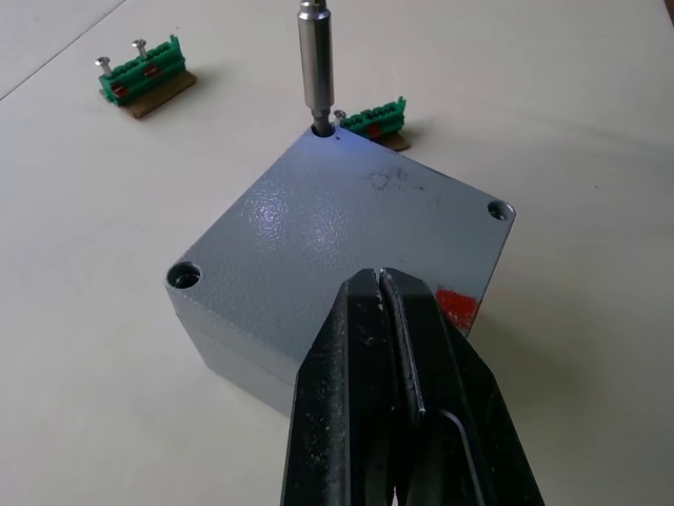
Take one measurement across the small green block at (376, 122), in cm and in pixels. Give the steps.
Physical span ≈ 1.3 cm
Edge pixels: (372, 109), (381, 134)
Apparent span = √((381 − 372)² + (134 − 109)²) = 27 px
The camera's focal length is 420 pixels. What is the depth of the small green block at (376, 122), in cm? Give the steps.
Distance from the camera = focal length × physical span ÷ apparent span = 420 × 1.3 ÷ 27 = 20.2 cm
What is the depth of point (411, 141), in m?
0.222
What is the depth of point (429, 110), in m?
0.238
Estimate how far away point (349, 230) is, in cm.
11.8
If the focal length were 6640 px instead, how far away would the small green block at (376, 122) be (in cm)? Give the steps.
Distance from the camera = focal length × physical span ÷ apparent span = 6640 × 1.3 ÷ 27 = 319.7 cm
